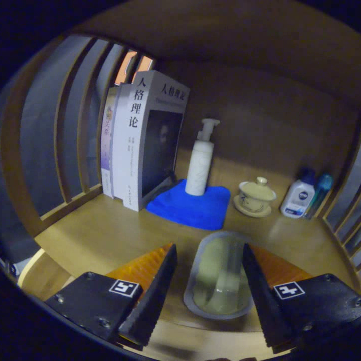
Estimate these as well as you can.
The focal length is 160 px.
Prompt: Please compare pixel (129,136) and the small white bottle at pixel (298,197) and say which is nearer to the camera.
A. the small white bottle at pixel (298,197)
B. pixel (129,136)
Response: B. pixel (129,136)

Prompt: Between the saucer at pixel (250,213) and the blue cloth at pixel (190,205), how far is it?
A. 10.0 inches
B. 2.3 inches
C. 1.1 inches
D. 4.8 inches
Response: D. 4.8 inches

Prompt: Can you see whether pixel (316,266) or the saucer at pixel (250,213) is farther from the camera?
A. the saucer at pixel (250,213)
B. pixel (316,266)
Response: A. the saucer at pixel (250,213)

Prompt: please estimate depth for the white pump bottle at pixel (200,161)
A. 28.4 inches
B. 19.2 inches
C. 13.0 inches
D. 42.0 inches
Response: C. 13.0 inches

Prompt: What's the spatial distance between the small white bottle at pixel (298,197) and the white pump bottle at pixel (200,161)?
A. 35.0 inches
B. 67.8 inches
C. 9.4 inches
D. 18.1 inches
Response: C. 9.4 inches

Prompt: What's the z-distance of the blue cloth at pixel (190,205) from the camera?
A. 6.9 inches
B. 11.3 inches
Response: B. 11.3 inches

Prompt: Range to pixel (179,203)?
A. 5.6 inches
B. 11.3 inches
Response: B. 11.3 inches

